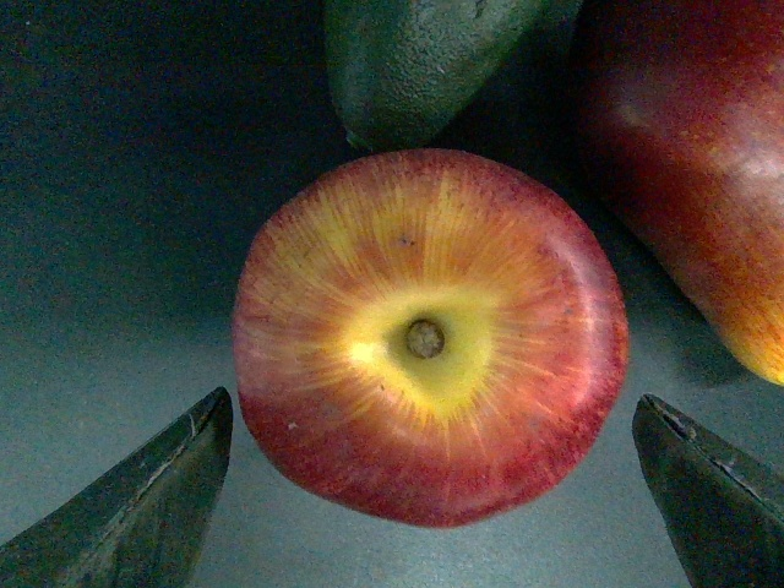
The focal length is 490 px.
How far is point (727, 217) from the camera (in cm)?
10.6
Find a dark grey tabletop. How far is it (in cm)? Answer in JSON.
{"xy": [124, 184], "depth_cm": 13.7}
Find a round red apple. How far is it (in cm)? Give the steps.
Pixel: (429, 338)
Endpoints: (241, 274), (615, 399)
Size in pixels = √((615 − 241)² + (399 − 274)²) = 394 px
True size ≈ 7.0 cm
Depth = focal length × true size / size in pixels = 490 × 7.0 / 394 = 8.7 cm
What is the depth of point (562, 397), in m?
0.082
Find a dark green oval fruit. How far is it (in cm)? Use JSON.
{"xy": [417, 61], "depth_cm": 10.4}
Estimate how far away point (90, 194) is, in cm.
13.7
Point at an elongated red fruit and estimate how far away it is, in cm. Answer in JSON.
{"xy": [698, 161], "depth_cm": 10.5}
